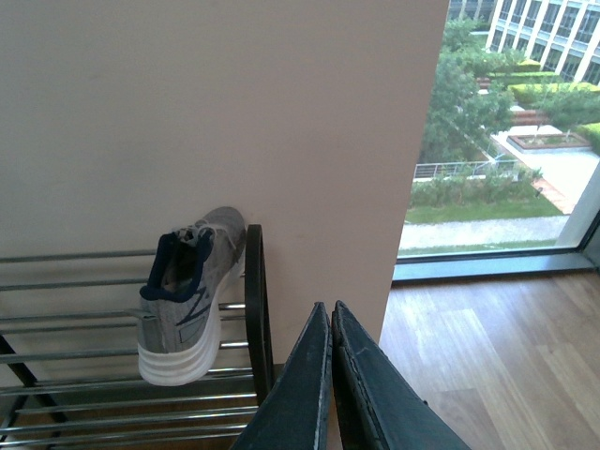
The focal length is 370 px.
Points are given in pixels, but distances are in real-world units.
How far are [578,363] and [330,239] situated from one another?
909 millimetres

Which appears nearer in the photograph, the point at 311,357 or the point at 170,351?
the point at 311,357

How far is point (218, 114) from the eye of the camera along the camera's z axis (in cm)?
48.1

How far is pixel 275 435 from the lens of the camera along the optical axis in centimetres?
5.8

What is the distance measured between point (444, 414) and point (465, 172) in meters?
0.676

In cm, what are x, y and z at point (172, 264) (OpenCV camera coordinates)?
(-14.7, 4.1, 42.8)

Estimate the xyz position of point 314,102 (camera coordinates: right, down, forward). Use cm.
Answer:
(1.8, -16.5, 48.4)

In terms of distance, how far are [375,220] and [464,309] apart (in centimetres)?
75.7

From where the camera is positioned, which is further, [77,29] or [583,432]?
[583,432]

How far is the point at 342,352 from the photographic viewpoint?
3.13 inches

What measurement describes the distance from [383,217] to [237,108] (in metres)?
0.279

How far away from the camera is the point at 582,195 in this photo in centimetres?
121.2

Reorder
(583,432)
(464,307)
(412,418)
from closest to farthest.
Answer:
(412,418), (583,432), (464,307)

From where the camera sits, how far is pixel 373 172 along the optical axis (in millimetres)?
550

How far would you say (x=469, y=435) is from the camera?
85.0cm

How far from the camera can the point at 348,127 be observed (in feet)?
1.664

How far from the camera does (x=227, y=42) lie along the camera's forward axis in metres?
0.437
